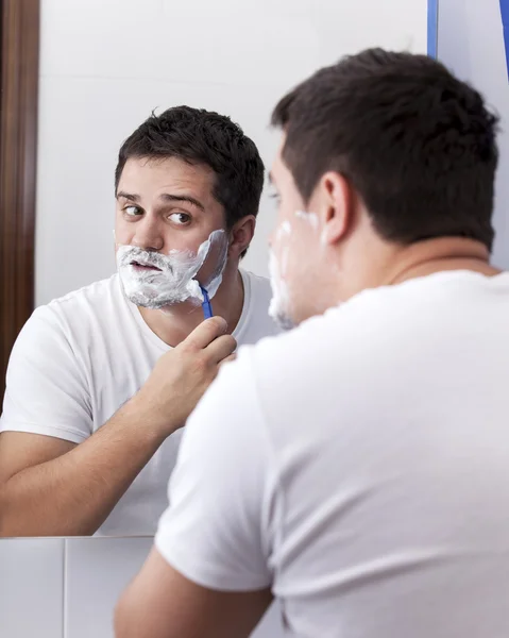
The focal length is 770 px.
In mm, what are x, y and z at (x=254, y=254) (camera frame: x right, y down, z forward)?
(0, -82, 979)

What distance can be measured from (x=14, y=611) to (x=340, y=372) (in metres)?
0.62

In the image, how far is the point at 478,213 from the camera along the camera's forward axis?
1.86 feet

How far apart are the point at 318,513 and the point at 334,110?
29 centimetres

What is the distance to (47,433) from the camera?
913mm

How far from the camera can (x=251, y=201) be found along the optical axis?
983mm

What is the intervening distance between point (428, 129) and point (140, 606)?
0.38m

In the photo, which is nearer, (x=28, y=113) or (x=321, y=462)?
(x=321, y=462)

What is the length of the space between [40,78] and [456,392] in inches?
27.1

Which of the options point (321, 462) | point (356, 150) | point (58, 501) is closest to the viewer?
point (321, 462)

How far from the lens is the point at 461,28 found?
3.72 ft

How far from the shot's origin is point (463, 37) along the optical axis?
1133 mm

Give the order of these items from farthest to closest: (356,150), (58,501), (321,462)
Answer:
(58,501) > (356,150) > (321,462)

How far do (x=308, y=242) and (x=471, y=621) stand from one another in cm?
30

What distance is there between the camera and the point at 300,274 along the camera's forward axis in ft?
2.07

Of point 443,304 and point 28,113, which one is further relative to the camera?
point 28,113

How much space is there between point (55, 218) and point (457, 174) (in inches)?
21.0

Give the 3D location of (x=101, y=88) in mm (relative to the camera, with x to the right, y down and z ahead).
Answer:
(-190, -286, 956)

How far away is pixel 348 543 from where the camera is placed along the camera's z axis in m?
0.47

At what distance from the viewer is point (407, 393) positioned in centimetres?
45

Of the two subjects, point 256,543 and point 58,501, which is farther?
point 58,501

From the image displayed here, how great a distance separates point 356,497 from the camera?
0.46m

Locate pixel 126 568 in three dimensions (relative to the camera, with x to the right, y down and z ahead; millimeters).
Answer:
(-152, 296, 914)
